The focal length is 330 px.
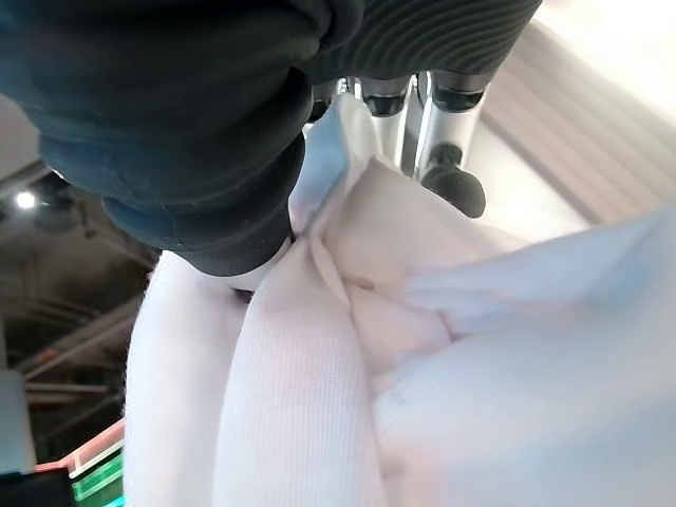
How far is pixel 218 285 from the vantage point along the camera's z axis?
0.086 metres

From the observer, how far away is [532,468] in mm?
74

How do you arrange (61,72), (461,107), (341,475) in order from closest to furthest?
1. (61,72)
2. (341,475)
3. (461,107)

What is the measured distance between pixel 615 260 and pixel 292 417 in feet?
0.282

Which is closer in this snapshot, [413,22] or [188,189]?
[188,189]

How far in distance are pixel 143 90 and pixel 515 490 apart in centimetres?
10.1

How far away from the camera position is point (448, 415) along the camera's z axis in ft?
0.244

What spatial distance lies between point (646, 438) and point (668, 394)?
0.011 m

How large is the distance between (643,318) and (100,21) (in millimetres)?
113

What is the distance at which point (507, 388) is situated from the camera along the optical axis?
0.076 m

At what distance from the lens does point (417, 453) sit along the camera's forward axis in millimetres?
74

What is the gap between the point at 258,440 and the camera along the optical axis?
0.069 metres

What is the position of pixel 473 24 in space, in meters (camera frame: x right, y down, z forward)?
(0.036, -0.059, 0.080)

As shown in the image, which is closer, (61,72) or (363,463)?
(61,72)

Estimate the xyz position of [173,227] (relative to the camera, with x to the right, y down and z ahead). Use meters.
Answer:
(-0.028, -0.008, 0.062)

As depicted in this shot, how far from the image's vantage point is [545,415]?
75mm

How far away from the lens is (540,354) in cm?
7.9

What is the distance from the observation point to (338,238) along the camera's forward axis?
95 mm

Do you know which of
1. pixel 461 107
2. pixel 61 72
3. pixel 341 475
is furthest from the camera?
pixel 461 107

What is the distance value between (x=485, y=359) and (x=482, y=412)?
1.2 cm

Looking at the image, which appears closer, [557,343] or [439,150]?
[557,343]

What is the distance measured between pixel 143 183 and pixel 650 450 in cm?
11.5

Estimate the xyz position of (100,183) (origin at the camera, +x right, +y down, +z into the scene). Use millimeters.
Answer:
(-35, -14, 54)
